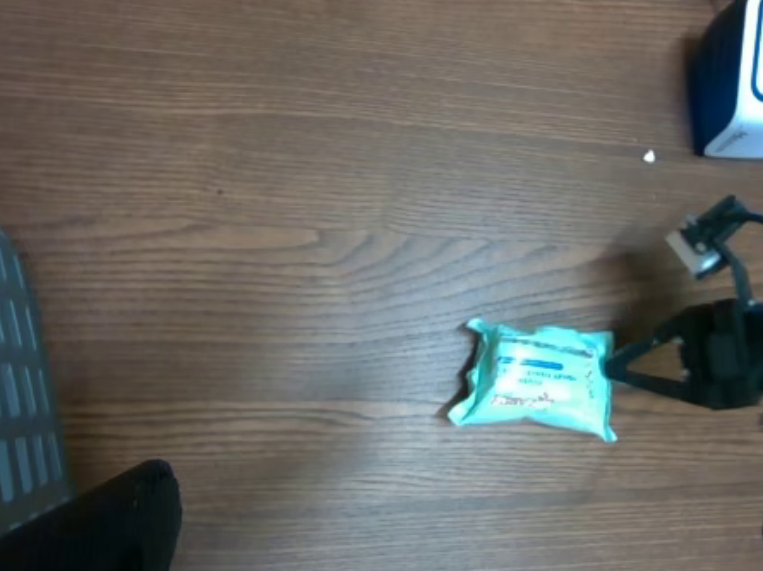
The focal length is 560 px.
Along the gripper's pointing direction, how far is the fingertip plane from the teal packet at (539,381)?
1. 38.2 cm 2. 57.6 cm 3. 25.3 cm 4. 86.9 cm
3

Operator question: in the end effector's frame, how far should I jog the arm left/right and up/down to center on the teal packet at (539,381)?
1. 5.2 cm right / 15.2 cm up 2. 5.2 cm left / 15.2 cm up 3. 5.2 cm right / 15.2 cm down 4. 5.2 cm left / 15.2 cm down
3

